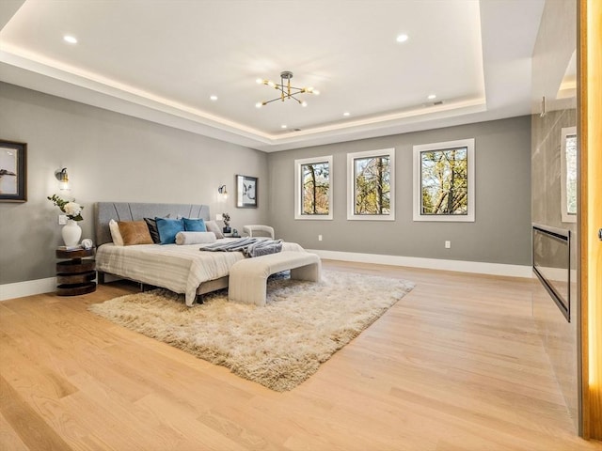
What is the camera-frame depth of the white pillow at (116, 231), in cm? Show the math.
Edge pixels: (111, 219), (119, 246)
True size parallel to the image plane ≈ 40.6 cm
Size in the image = √((119 − 111)² + (246 − 219)²) = 28 px
Focal length ≈ 300 px
Depth = focal length × true size ÷ size in the image = 300 × 40.6 ÷ 28 = 435.0 cm
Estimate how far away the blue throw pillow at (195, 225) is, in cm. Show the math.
Edge pixels: (183, 224), (205, 225)
True size parallel to the image plane ≈ 36.8 cm
Size in the image = √((205 − 183)² + (225 − 224)²) = 22 px
Depth = focal length × true size ÷ size in the image = 300 × 36.8 ÷ 22 = 501.8 cm
